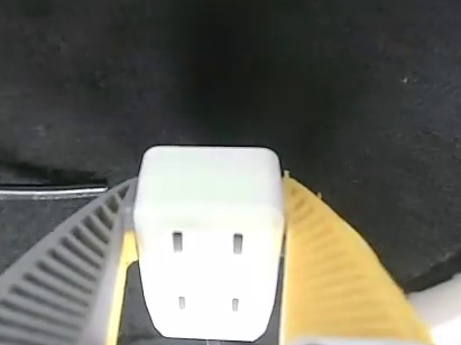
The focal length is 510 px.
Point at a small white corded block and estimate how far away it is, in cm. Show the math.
Pixel: (209, 208)
Edges: (138, 244), (280, 244)
Apparent span = 280 − 138 = 142 px
True span ≈ 3.1 cm
Distance = focal length × true span ÷ apparent span = 510 × 3.1 ÷ 142 = 11.1 cm
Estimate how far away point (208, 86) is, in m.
0.135
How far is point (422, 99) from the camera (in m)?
0.137
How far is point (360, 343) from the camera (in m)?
0.076
